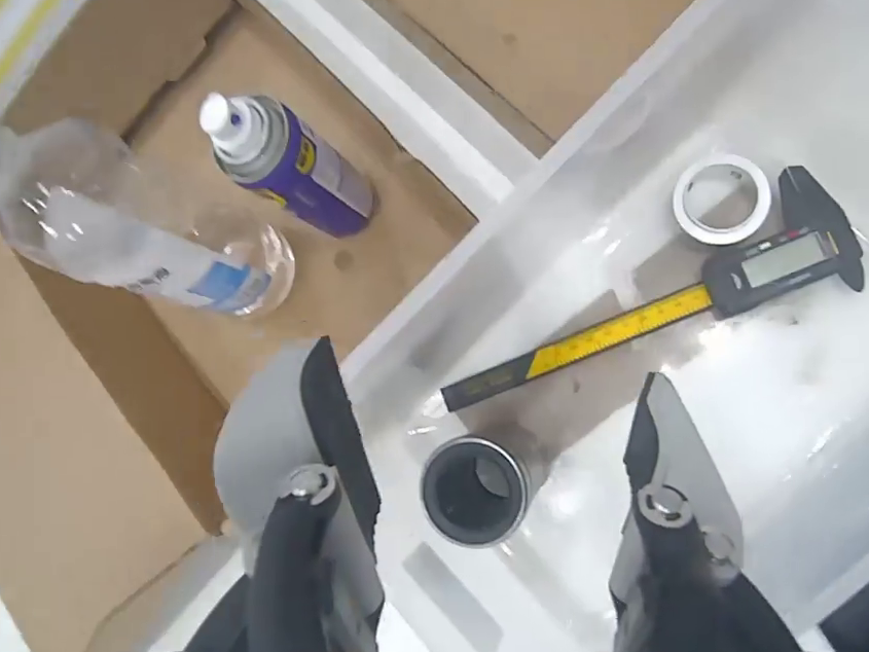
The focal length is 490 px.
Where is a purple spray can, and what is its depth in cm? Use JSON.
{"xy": [291, 167], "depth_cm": 23.5}
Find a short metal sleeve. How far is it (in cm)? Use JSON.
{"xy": [477, 493], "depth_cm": 24.4}
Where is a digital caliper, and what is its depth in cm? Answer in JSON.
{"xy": [659, 311], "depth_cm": 26.6}
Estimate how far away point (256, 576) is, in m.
0.078
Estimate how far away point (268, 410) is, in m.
0.105
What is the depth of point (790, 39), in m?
0.202
